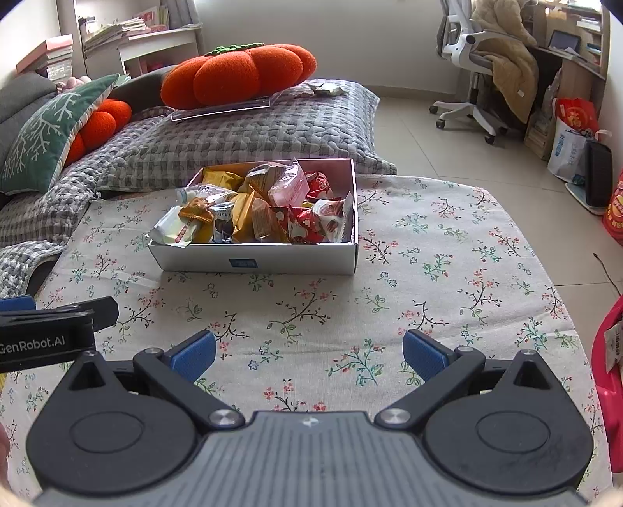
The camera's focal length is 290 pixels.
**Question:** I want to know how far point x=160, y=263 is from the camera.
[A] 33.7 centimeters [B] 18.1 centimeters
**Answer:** A

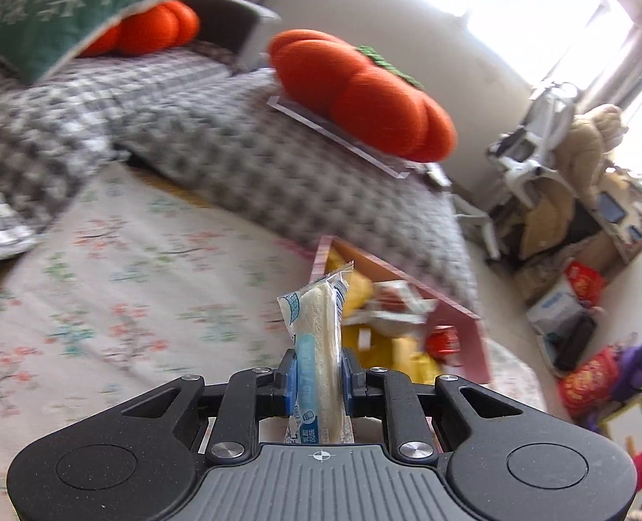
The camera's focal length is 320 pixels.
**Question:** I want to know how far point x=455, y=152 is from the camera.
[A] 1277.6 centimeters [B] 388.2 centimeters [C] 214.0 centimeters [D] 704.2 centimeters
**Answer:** C

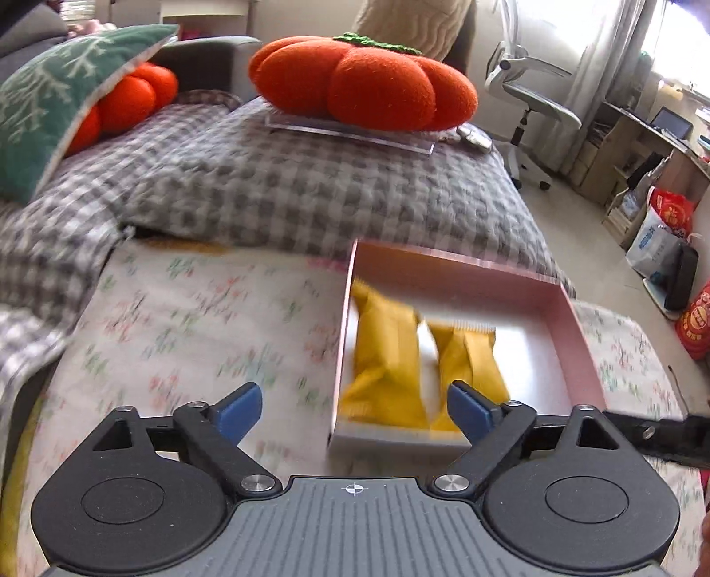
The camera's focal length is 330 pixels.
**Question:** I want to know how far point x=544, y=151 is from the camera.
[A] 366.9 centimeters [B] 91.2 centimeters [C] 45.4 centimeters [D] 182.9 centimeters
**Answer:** D

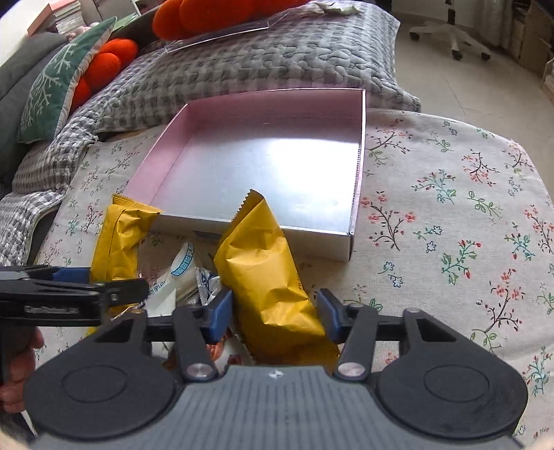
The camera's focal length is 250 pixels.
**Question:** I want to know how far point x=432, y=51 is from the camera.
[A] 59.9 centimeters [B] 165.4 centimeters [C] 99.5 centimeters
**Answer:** C

